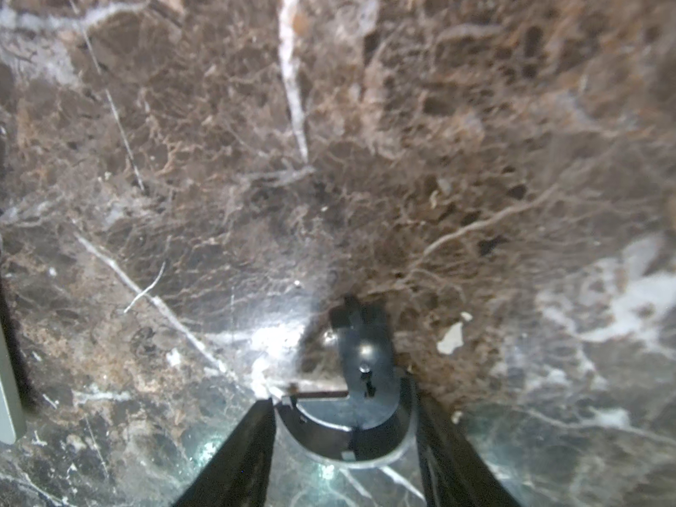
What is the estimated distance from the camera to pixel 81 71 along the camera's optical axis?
0.098 m

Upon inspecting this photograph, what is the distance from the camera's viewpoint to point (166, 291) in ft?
0.376

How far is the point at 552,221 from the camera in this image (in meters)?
0.071

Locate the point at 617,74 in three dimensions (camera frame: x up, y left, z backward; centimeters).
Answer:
(3.6, -6.1, -6.0)

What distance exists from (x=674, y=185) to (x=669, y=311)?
30 millimetres

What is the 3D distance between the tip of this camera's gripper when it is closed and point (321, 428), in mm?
21

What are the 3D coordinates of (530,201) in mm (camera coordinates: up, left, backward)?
(12, -49, -71)

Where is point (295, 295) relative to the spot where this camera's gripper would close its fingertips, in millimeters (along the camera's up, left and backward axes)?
(37, 18, -3)

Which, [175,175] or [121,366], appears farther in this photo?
[121,366]

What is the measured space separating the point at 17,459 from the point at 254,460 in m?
0.234

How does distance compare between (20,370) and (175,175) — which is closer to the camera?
(175,175)

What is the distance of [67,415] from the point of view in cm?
16.0

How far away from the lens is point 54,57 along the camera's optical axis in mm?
100

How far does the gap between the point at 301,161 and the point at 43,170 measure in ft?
0.362

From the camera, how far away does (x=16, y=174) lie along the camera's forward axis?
120 mm

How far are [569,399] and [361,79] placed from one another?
10.4cm

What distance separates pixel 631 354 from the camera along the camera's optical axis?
7.4 centimetres

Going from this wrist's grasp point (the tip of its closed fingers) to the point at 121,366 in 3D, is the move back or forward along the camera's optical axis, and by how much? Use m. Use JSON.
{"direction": "forward", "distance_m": 0.040}

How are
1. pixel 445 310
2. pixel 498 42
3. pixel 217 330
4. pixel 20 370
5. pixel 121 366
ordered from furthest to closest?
pixel 20 370, pixel 121 366, pixel 217 330, pixel 445 310, pixel 498 42

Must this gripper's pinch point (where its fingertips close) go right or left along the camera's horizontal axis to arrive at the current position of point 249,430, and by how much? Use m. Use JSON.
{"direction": "left", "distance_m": 0.027}

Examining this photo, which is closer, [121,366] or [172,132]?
[172,132]

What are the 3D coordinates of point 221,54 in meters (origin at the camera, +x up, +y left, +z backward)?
(0.054, 0.034, -0.083)

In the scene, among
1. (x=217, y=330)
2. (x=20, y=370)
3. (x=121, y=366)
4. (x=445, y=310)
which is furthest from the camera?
(x=20, y=370)

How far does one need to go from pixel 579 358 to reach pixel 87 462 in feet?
0.810

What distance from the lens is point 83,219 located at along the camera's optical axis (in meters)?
0.116

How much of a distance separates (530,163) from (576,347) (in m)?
0.050

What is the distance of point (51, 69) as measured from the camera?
0.101 metres
